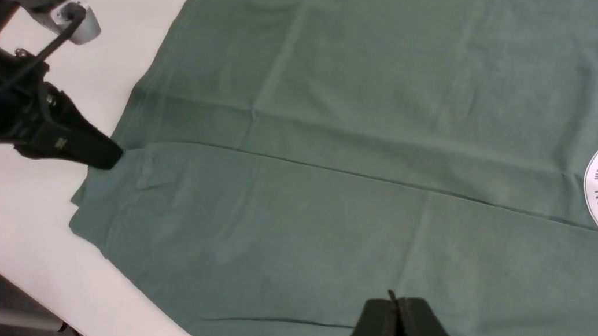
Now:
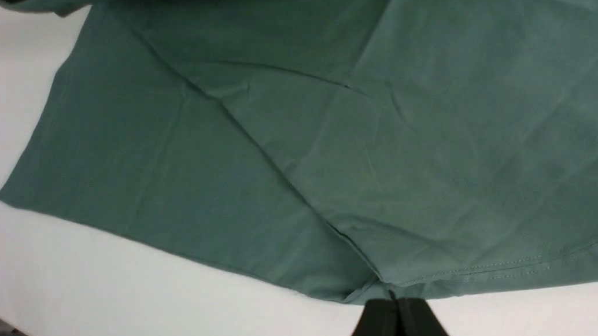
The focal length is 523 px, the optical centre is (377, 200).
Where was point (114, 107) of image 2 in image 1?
[188, 124]
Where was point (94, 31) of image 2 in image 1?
[174, 50]
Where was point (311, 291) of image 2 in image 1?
hidden
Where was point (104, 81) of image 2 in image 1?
[180, 98]
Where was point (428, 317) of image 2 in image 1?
on the gripper
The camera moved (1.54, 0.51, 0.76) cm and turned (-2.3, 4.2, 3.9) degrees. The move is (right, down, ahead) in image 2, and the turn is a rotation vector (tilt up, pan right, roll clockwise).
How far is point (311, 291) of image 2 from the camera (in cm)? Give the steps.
Match in image 1: hidden, so can't triangulate
Depth by eye ≈ 34.7 cm
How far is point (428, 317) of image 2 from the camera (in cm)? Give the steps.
Match in image 1: it moves with the camera, so can't triangulate
Depth by eye ≈ 10.3 cm
